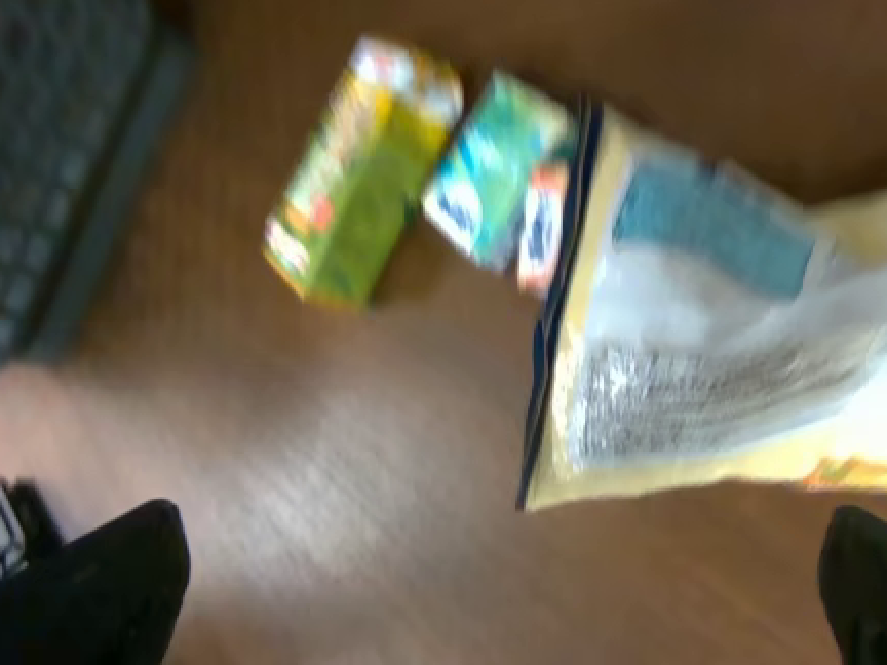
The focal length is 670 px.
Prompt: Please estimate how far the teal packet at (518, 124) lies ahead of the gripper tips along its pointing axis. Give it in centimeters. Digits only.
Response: 22.7

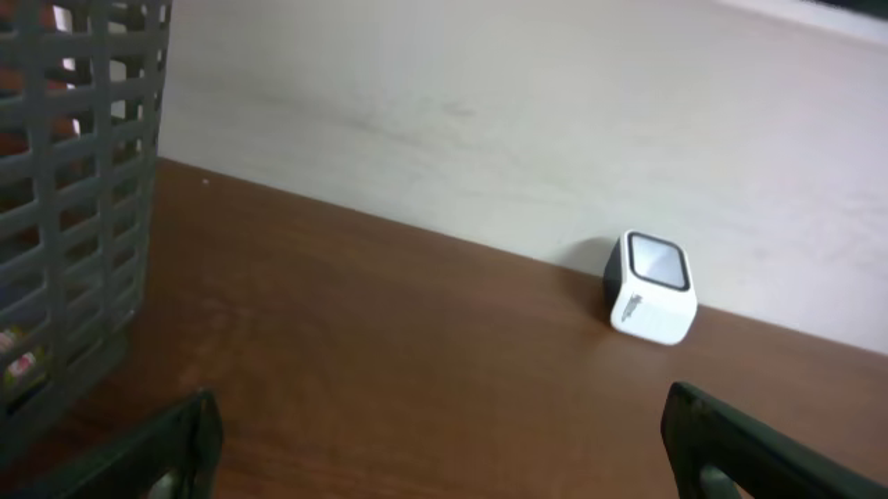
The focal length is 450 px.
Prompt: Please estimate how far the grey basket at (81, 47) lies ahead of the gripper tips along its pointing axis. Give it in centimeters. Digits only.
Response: 12.9

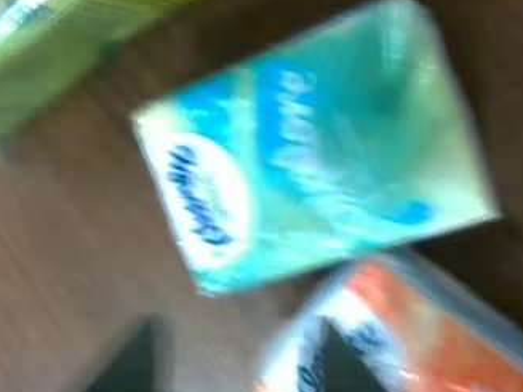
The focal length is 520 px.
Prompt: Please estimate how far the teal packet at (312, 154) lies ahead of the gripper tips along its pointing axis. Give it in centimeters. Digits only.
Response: 3.6

